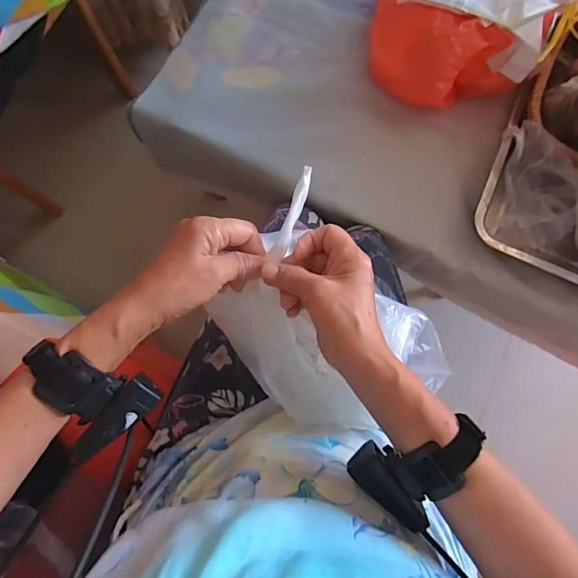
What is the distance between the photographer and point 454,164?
23.67 inches

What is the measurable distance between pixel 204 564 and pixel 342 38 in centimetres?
69.5

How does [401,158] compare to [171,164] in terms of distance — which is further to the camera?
[171,164]

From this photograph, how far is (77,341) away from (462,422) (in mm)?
286

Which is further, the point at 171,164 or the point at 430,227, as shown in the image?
the point at 171,164

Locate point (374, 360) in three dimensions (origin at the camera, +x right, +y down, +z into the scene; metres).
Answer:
(0.063, 0.051, 0.310)

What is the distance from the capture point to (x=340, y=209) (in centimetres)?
61.7

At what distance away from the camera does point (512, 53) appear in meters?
0.535

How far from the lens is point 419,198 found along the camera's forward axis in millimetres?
611

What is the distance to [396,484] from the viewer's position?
33.8 centimetres

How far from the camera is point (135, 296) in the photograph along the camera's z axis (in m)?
0.314

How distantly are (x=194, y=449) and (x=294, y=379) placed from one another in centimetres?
12.2

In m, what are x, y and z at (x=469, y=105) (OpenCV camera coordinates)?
(0.272, -0.277, 0.610)

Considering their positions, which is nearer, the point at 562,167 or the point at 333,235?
the point at 333,235

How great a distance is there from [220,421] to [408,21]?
0.554m

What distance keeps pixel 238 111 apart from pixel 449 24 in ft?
1.011

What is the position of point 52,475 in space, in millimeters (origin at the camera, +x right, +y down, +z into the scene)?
(-262, 204, 472)

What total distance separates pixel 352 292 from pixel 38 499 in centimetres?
41.9

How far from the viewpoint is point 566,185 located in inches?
22.73

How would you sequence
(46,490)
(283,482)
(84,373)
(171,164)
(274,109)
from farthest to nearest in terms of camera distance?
(171,164) → (274,109) → (46,490) → (283,482) → (84,373)

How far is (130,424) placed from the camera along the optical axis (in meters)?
0.329

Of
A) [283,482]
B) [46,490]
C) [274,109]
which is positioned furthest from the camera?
[274,109]

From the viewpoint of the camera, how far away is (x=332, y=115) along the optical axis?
0.623 metres
